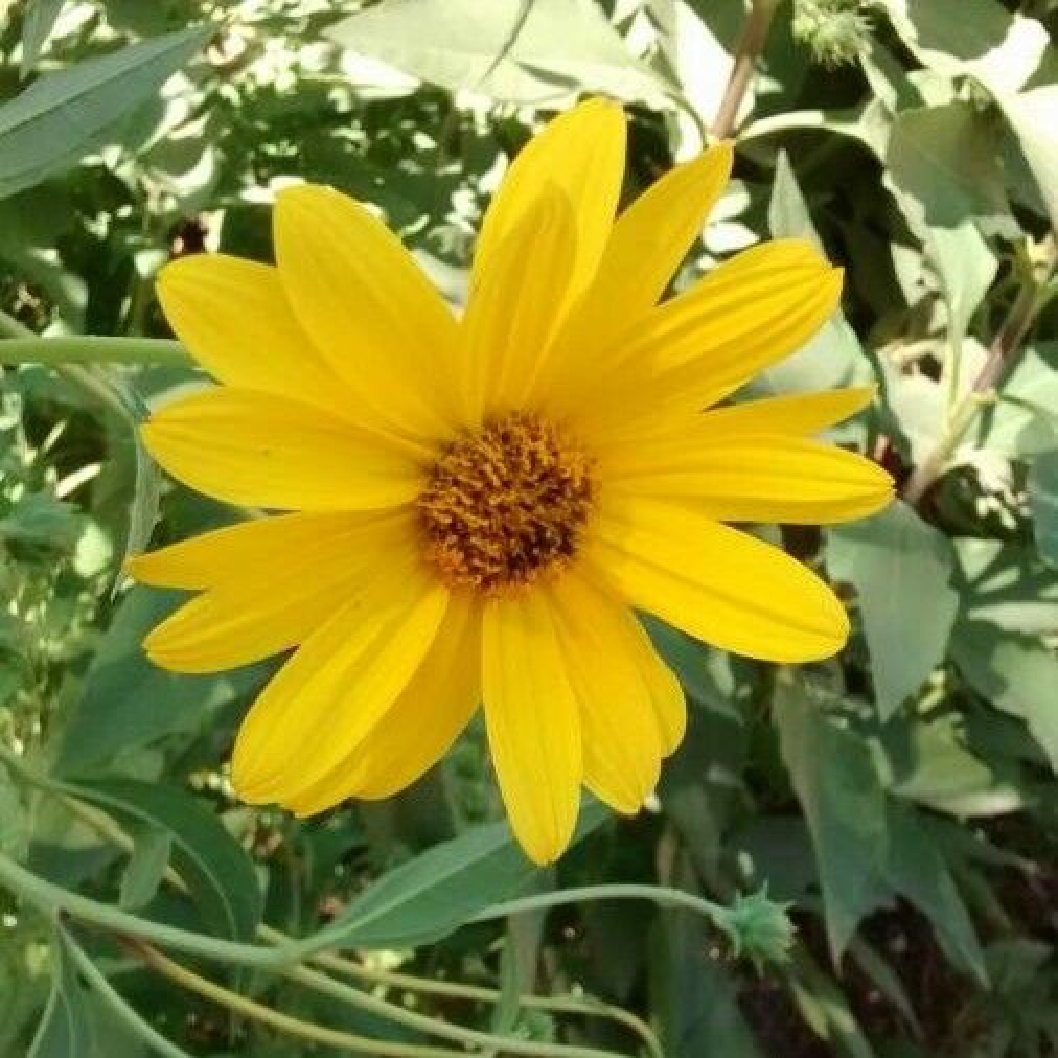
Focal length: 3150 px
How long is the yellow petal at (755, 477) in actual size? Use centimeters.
About 3.1 cm

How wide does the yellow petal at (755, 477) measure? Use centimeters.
About 0.9 cm

